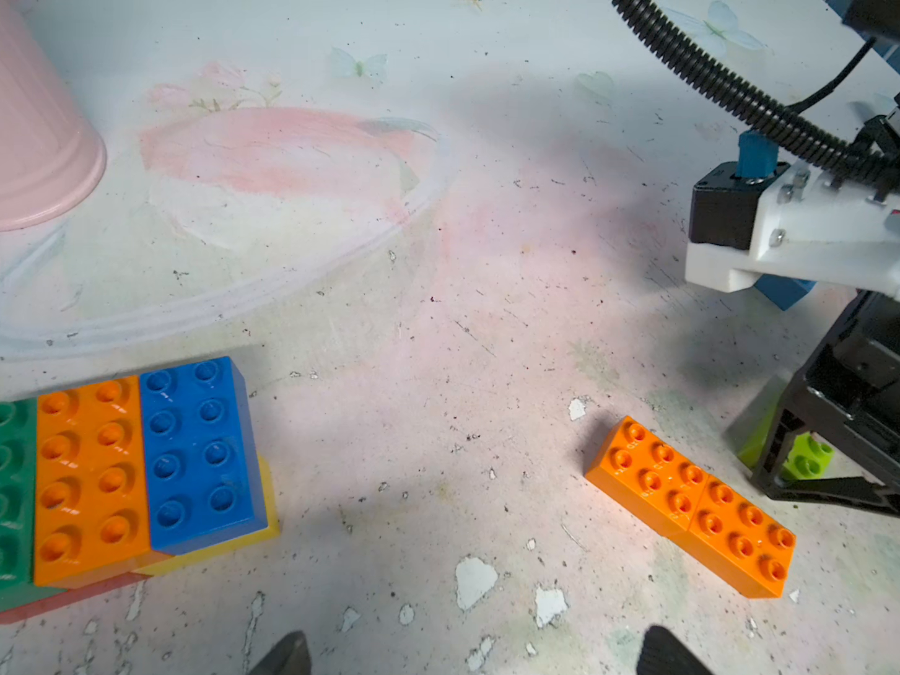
Figure out the distance from the fingertips to the pink cup.
Answer:
My estimate: 28.7 cm.
Measure the gap from the fingertips to the finished block near x=90, y=486.
Answer:
Close to 14.2 cm.
